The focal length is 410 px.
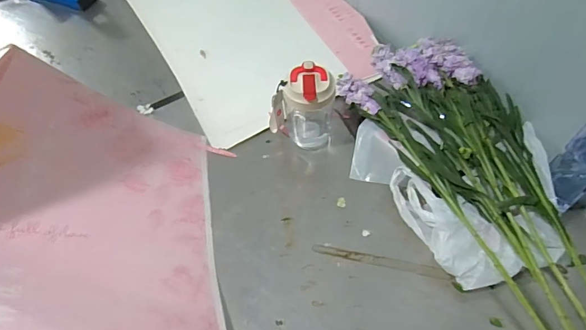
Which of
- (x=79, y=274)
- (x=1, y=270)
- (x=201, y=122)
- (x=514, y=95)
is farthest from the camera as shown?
(x=201, y=122)

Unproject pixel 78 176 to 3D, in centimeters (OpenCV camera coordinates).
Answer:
(-30.5, 1.6, 57.9)

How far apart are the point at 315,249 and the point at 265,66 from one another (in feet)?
1.401

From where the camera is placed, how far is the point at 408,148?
67.8 centimetres

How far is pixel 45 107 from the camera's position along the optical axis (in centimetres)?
52.8

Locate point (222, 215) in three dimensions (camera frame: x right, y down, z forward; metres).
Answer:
(-0.120, 0.083, 0.693)

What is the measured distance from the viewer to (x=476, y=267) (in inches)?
23.33

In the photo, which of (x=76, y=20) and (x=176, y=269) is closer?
(x=176, y=269)

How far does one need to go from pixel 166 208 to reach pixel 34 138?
0.693 feet

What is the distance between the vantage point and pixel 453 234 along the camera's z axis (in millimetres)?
618

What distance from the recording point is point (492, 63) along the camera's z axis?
2.255 ft

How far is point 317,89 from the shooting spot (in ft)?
2.089

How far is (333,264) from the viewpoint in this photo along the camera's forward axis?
635 millimetres

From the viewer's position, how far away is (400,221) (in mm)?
654

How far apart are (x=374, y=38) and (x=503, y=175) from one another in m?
0.433

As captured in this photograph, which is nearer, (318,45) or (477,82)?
(477,82)

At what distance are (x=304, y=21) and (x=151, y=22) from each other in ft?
1.238

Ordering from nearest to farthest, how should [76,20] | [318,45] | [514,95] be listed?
[514,95] < [318,45] < [76,20]

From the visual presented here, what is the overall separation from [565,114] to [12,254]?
776 millimetres

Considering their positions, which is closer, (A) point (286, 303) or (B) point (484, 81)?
(A) point (286, 303)

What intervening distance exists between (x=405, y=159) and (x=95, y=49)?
2.465ft

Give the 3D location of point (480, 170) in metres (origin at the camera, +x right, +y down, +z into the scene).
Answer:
(0.291, 0.007, 0.644)

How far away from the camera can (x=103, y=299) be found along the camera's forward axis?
0.499 metres
